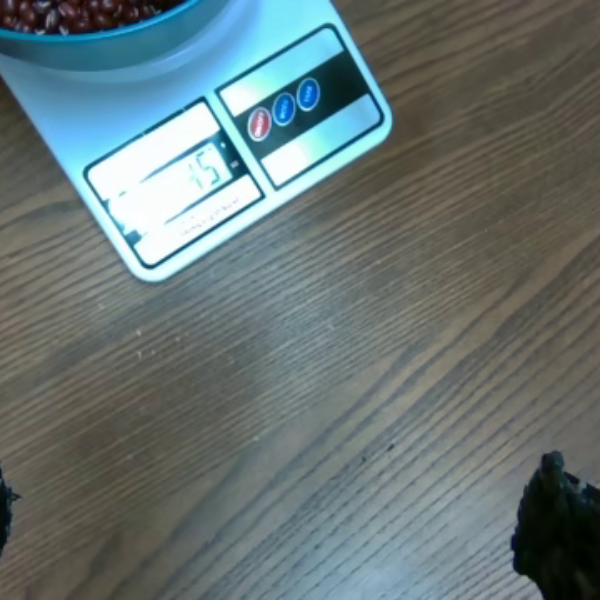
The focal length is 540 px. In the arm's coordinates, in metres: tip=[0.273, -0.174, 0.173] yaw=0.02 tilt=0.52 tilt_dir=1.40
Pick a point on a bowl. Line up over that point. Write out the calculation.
Bowl: at (117, 49)
Going straight down, the gripper lands at: (230, 385)
Gap right in the picture ≈ -0.047 m
Gap up in the picture ≈ 0.132 m
Picture right, in the arm's axes = (cos(yaw), sin(yaw)) = (cos(0.02), sin(0.02)) = (1.000, 0.020)
Picture up, in the arm's axes = (-sin(yaw), cos(yaw)) = (-0.020, 1.000)
Move = gap right * picture right + gap up * picture up = -0.047 * (1.000, 0.020) + 0.132 * (-0.020, 1.000) = (-0.050, 0.131) m
Target = tip + move = (0.273, -0.174) + (-0.050, 0.131) = (0.223, -0.043) m
Distance to move = sqrt((-0.050)^2 + 0.131^2) = 0.140 m
Lined up before the move (within 0.02 m)? 0.140 >= 0.02, so no
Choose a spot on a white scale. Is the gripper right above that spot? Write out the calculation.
White scale: at (192, 135)
Going straight down, the gripper lands at: (230, 385)
Gap right in the picture ≈ -0.021 m
Gap up in the picture ≈ 0.120 m
Picture right, in the arm's axes = (cos(yaw), sin(yaw)) = (cos(0.02), sin(0.02)) = (1.000, 0.020)
Picture up, in the arm's axes = (-sin(yaw), cos(yaw)) = (-0.020, 1.000)
Move = gap right * picture right + gap up * picture up = -0.021 * (1.000, 0.020) + 0.120 * (-0.020, 1.000) = (-0.023, 0.120) m
Target = tip + move = (0.273, -0.174) + (-0.023, 0.120) = (0.250, -0.054) m
Distance to move = sqrt((-0.023)^2 + 0.120^2) = 0.122 m
Lined up (within 0.02 m)? 0.122 >= 0.02, so no
